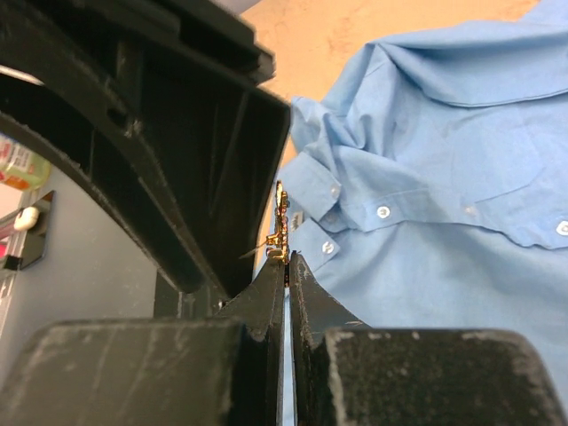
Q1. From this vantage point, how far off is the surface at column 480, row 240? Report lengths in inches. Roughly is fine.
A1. Maybe 11 in.

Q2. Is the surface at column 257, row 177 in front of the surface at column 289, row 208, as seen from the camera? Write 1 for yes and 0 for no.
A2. 1

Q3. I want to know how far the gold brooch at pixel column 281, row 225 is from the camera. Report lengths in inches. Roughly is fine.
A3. It's about 5 in away.

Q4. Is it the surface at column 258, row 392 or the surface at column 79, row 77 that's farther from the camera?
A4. My answer is the surface at column 79, row 77.

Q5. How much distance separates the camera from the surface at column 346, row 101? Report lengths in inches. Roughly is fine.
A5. Roughly 16 in.

